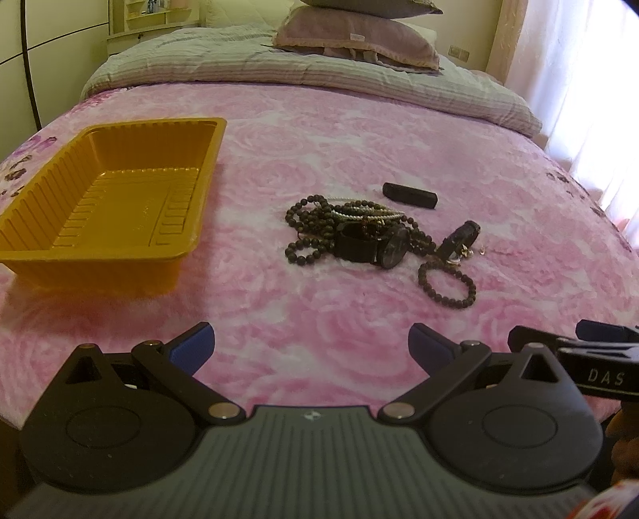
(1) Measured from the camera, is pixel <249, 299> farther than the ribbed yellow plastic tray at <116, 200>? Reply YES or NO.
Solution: NO.
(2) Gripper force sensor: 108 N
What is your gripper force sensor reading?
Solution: My gripper force sensor reads 108 N.
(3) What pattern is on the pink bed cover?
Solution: It has a pattern of roses in shades of pink and white.
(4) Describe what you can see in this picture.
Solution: A yellow plastic tray and a tangle of dark beaded jewellery and watches lie on a bed with a pink floral cover, with black gripper parts in the foreground.
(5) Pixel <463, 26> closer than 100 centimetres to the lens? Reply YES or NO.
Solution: NO.
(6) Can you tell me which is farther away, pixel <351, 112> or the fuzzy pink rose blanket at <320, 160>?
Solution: pixel <351, 112>
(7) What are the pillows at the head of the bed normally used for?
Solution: Resting your head on.
